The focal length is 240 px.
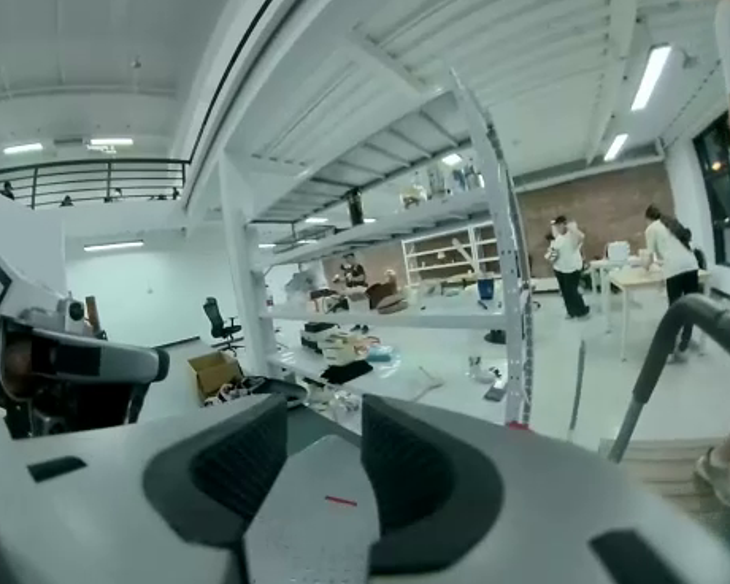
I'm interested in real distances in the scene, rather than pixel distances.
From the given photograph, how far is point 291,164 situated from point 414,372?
3.123 meters

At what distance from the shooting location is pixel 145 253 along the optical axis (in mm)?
3986

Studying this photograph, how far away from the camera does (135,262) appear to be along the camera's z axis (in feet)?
12.579

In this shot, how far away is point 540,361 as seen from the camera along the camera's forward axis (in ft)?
7.798

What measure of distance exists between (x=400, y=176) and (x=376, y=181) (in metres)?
0.186

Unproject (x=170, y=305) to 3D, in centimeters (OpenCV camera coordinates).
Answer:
(-443.4, 35.4, 438.3)

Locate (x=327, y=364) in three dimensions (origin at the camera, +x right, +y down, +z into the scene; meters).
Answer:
(-0.249, 0.502, 1.601)

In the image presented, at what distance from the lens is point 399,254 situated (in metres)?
6.753

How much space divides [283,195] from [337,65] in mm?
1227

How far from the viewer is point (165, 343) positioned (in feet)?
13.938

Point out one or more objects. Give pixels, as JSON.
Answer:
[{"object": "plate", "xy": [316, 559]}]

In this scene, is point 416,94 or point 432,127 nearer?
point 432,127

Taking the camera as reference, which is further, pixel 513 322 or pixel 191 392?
pixel 191 392

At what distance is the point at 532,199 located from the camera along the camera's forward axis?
14.228 ft

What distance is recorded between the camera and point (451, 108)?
33.51 inches

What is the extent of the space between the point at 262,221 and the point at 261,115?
0.949 meters

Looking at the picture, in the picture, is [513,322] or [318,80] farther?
[318,80]

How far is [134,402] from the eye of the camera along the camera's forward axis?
5.16 inches
